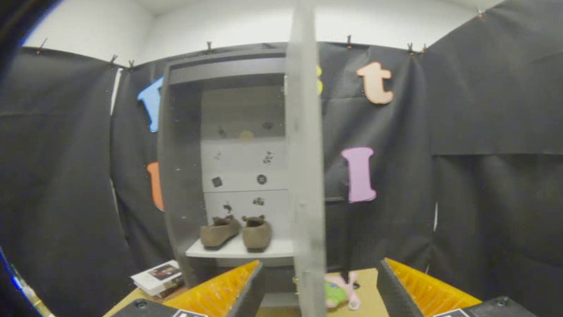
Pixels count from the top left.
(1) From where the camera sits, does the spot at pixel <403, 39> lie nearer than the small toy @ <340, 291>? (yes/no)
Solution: no
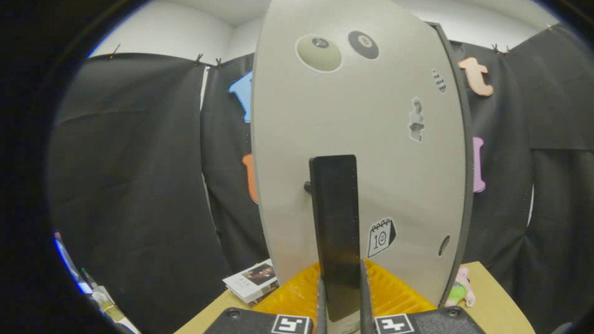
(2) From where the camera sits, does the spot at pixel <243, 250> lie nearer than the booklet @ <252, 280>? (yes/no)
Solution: no
